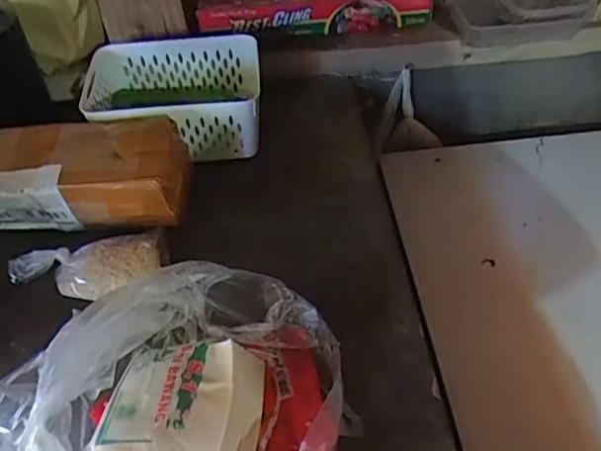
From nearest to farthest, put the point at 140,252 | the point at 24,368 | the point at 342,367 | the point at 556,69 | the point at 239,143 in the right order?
the point at 24,368
the point at 342,367
the point at 140,252
the point at 239,143
the point at 556,69

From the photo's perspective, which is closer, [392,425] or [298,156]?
[392,425]

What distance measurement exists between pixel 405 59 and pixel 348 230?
30.9 centimetres

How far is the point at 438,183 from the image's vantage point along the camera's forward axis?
780 millimetres

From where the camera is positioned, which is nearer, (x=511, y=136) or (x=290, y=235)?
(x=290, y=235)

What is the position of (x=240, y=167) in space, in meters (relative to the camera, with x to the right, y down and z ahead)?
(-0.074, -0.071, 0.695)

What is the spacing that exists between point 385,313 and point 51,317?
326 millimetres

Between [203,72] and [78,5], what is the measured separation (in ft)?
0.570

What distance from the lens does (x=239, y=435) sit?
43.0cm

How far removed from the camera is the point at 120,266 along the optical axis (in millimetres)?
559

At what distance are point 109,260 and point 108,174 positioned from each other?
0.283ft

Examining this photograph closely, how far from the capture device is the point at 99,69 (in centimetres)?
74.5

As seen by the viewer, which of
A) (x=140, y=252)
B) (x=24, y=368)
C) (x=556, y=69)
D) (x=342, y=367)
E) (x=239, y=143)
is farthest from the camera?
(x=556, y=69)

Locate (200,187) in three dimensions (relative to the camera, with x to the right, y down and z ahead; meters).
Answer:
(-0.117, -0.044, 0.657)

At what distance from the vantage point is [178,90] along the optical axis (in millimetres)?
787

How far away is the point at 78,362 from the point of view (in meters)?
0.411

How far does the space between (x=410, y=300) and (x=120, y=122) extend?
37.4 cm

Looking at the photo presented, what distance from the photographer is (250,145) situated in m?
0.691

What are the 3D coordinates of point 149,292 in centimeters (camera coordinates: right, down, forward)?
(-11.8, 5.2, 44.1)

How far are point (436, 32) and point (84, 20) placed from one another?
1.547 ft

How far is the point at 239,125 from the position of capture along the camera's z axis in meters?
0.665

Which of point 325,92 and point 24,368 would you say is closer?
point 24,368

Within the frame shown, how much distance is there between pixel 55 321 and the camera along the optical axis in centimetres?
55.1
